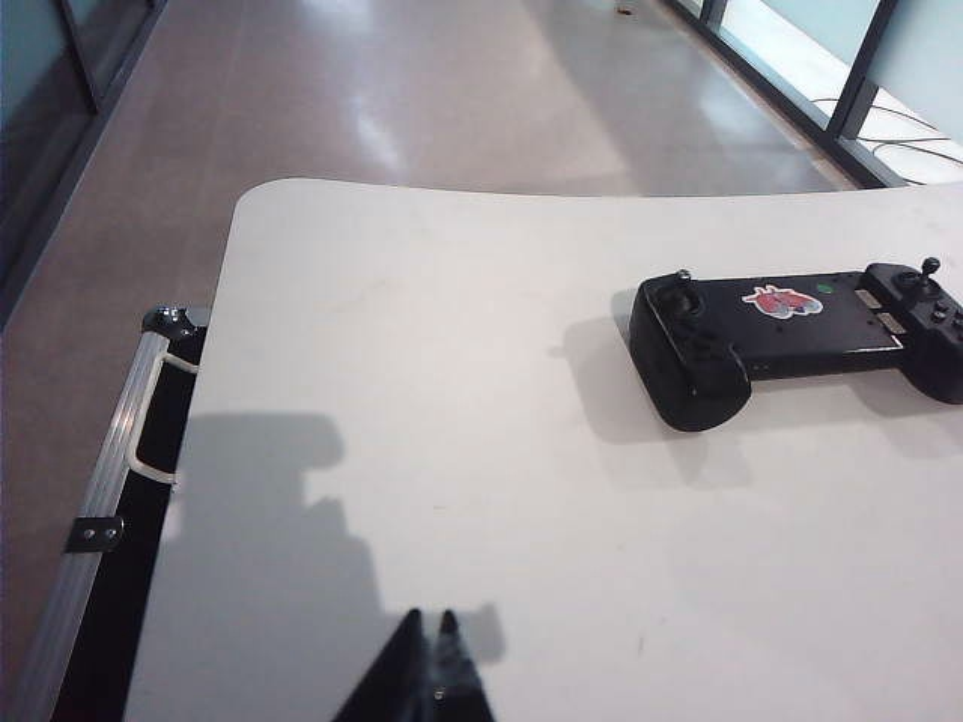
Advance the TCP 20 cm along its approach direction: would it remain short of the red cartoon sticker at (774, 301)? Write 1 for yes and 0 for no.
1
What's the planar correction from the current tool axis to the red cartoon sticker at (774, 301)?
The alignment correction needed for the red cartoon sticker at (774, 301) in the tool frame is 18.8 cm right and 10.1 cm down.
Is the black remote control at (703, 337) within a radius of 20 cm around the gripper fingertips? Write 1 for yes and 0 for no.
0
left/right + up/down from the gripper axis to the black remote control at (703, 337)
The sideways and vertical offset from the gripper's axis to the black remote control at (703, 337) is 12.9 cm right and 10.2 cm down.
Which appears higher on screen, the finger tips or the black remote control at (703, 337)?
In the shot, the black remote control at (703, 337) appears higher than the finger tips.
